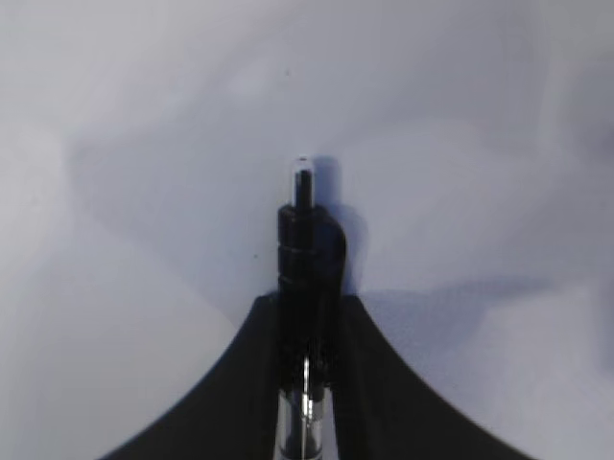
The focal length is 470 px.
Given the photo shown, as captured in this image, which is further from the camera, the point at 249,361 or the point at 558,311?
the point at 558,311

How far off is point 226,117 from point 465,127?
0.173 ft

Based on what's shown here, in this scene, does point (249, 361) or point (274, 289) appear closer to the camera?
point (249, 361)

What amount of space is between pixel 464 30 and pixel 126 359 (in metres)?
0.118

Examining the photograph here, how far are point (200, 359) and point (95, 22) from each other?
0.087 meters

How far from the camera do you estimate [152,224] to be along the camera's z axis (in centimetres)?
11.7

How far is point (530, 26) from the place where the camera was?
95mm

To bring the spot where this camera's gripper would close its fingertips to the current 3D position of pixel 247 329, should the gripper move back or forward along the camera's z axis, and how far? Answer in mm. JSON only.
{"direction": "back", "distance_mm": 24}

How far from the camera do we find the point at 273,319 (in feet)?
0.336

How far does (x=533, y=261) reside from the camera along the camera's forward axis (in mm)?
110

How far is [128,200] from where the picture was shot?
11.6 cm

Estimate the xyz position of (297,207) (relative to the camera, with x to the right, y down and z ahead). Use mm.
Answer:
(-3, -1, 106)

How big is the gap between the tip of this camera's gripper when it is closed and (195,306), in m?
0.029

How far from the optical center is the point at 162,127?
0.358 ft

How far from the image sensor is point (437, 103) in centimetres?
10.1

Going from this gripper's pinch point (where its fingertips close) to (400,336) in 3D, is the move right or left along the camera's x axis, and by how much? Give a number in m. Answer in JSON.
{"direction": "right", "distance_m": 0.024}

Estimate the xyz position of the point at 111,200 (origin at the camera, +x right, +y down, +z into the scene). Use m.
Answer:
(-0.048, -0.003, 0.116)

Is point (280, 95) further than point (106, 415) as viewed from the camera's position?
No

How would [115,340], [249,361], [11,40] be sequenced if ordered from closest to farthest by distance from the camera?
1. [249,361]
2. [11,40]
3. [115,340]

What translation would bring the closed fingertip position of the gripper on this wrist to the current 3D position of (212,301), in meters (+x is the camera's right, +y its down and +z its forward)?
(-0.024, -0.002, 0.001)

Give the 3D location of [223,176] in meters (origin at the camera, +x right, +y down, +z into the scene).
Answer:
(-0.020, -0.008, 0.111)

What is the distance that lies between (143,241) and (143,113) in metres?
0.032

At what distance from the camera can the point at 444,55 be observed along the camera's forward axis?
0.098 meters

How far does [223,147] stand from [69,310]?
64 mm

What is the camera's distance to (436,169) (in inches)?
4.15

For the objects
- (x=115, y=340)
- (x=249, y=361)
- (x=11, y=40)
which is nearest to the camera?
(x=249, y=361)

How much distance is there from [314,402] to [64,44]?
0.332 ft
